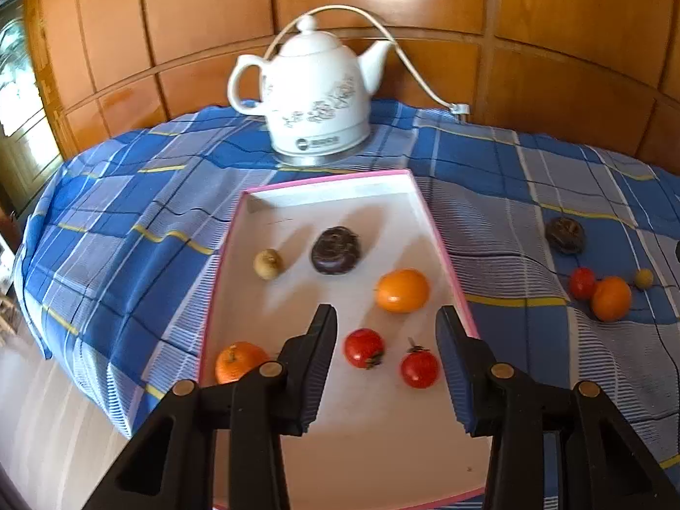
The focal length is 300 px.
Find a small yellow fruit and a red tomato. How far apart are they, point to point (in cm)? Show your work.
Small yellow fruit: at (269, 264), depth ≈ 23.7 cm
Red tomato: at (363, 346), depth ≈ 18.4 cm
Offset in the image plane ≈ 9.5 cm
Depth offset = 23.7 − 18.4 = 5.3 cm
Straight-line distance = √(offset in the image plane² + depth offset²) = √(9.5² + 5.3²) = 10.9 cm
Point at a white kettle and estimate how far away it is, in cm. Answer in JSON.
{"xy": [318, 88], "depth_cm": 32.8}
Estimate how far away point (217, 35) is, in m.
0.454
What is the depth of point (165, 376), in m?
0.176
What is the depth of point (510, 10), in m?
0.361
